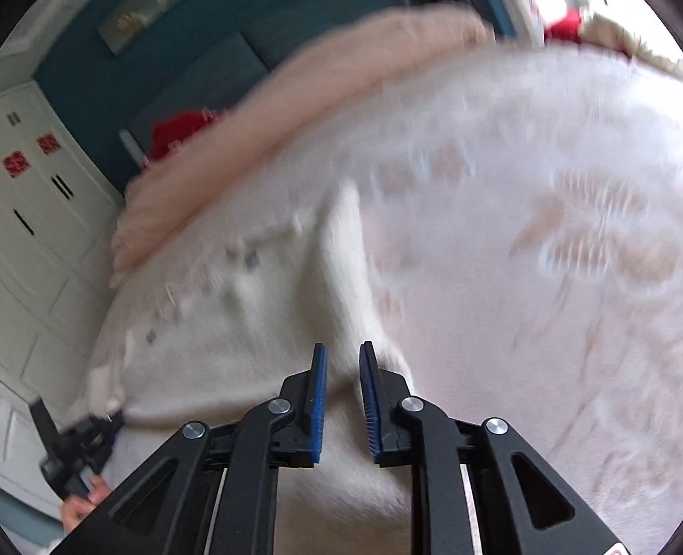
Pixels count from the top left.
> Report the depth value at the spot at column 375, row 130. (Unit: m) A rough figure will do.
Roughly 0.48 metres
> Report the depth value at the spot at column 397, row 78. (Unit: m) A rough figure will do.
Roughly 0.73 metres
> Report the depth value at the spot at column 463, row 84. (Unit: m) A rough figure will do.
Roughly 0.48 metres
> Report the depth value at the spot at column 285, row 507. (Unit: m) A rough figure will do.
Roughly 0.13 metres
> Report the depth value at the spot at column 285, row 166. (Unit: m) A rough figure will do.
Roughly 0.60 metres
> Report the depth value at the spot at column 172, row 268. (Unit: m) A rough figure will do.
Roughly 0.58 metres
